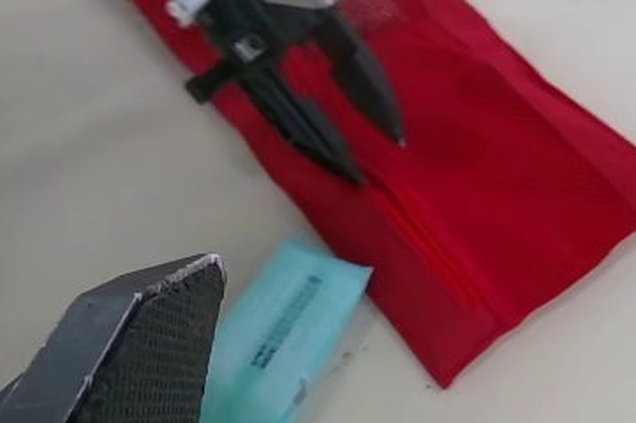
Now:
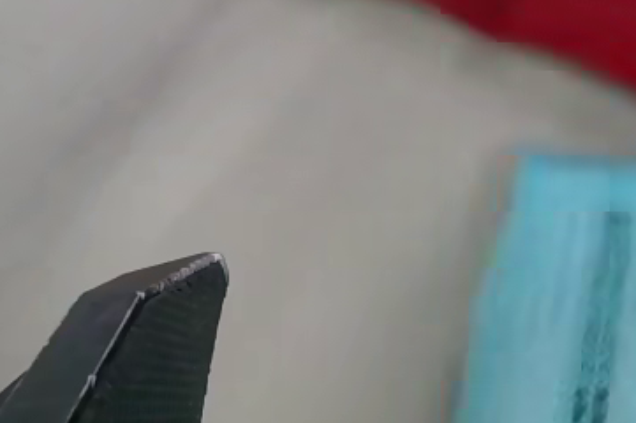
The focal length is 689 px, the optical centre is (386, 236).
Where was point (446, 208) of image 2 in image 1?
[236, 244]
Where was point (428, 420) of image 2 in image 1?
hidden
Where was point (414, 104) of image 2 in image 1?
[243, 187]
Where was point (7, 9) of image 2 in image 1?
[26, 40]
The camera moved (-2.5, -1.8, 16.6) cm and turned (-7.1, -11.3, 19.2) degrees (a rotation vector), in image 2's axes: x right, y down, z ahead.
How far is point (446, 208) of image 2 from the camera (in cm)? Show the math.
Match in image 1: (236, 244)
Lens distortion: small
Without the rotation = (236, 244) rotated by (7.1, 11.3, -19.2) degrees = (368, 186)
Shift in x = 368 − 446 = -78 px
Pixels from centre = 368 − 386 = -18 px
Depth = (focal length × move right − pixels from centre × move ahead) ÷ shift = (689 × (-2.5) − (-18) × 16.6) ÷ (-78) = (-1722.5 − (-298.8)) ÷ (-78) = -1423.7 ÷ (-78) = 18.3 cm
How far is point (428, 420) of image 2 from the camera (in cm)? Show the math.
Match in image 1: hidden, so can't triangulate
Depth ≈ 15.7 cm
